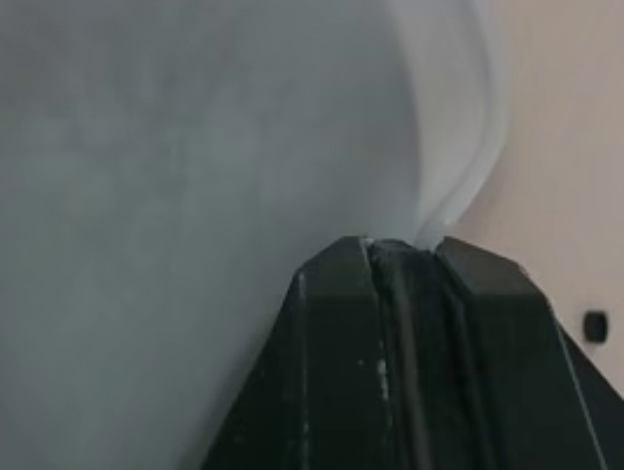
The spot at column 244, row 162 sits 3.9 inches from the camera.
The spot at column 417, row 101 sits 4.1 inches from the camera.
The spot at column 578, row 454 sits 2.5 inches from the camera.
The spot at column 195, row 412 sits 3.7 inches from the camera.
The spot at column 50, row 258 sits 3.4 inches from the camera.
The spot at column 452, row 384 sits 2.8 inches from the camera.
